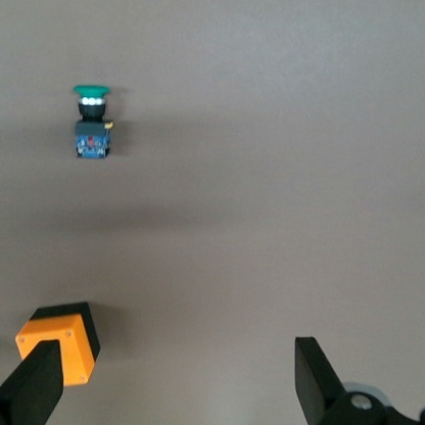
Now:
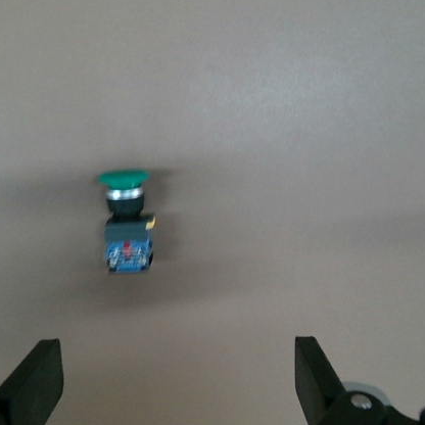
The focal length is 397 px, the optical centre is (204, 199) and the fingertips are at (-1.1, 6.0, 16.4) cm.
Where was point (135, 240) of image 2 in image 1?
[96, 136]
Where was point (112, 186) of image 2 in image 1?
[82, 94]
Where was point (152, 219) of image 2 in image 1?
[110, 122]
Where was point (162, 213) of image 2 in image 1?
[119, 119]
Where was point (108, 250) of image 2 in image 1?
[77, 141]
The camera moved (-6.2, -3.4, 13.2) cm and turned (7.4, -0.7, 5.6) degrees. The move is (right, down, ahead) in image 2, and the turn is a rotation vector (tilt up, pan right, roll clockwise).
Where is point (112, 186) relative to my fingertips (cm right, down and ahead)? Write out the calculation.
Match in image 1: (82, 94)
Lens distortion: small
Without the rotation = (82, 94) rotated by (-7.4, 0.7, -5.6) degrees = (83, 159)
Disparity in x = 83 − 112 = -29 px
Pixels from centre = 83 − 204 = -121 px
Depth = (focal length × move right − pixels from centre × move ahead) ÷ disparity = (397 × (-6.2) − (-121) × 13.2) ÷ (-29) = (-2461.4 − (-1597.2)) ÷ (-29) = -864.2 ÷ (-29) = 29.8 cm
Right of the camera = (x − centre x) × depth ÷ focal length = (112 − 204) × 29.8 ÷ 397 = -6.9 cm
Down from the camera = (y − centre y) × depth ÷ focal length = (186 − 199) × 29.8 ÷ 397 = -1.0 cm
From the fingertips = (right, down, depth) − fingertips = (-6.9, -1.0, 29.8) − (-1.1, 6.0, 16.4) = (-5.8, -7.0, 13.4) cm
Between the fingers? no
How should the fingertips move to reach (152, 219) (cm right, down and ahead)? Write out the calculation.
Match in image 1: (110, 122)
Lens distortion: small
Without the rotation = (110, 122) rotated by (-7.4, 0.7, -5.6) degrees = (112, 183)
Disparity in x = 112 − 152 = -40 px
Pixels from centre = 112 − 204 = -92 px
Depth = (focal length × move right − pixels from centre × move ahead) ÷ disparity = (397 × (-6.2) − (-92) × 13.2) ÷ (-40) = (-2461.4 − (-1214.4)) ÷ (-40) = -1247 ÷ (-40) = 31.2 cm
Right of the camera = (x − centre x) × depth ÷ focal length = (152 − 204) × 31.2 ÷ 397 = -4.1 cm
Down from the camera = (y − centre y) × depth ÷ focal length = (219 − 199) × 31.2 ÷ 397 = 1.6 cm
From the fingertips = (right, down, depth) − fingertips = (-4.1, 1.6, 31.2) − (-1.1, 6.0, 16.4) = (-3.0, -4.4, 14.8) cm
Between the fingers? no
